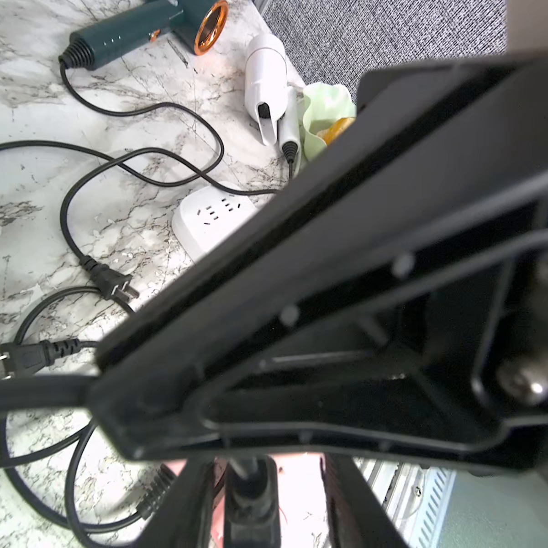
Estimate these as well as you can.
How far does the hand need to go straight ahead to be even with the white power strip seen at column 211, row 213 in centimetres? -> 25.3 cm
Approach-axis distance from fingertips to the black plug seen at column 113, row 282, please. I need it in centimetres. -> 16.2 cm
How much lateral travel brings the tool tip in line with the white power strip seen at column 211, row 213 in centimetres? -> Left by 5.6 cm
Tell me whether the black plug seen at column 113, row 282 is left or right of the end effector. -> Left
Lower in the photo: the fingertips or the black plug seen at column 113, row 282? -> The fingertips
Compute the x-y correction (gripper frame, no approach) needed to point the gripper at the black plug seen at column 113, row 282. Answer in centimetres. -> Left by 12.4 cm and down by 2.8 cm
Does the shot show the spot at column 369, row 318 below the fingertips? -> No
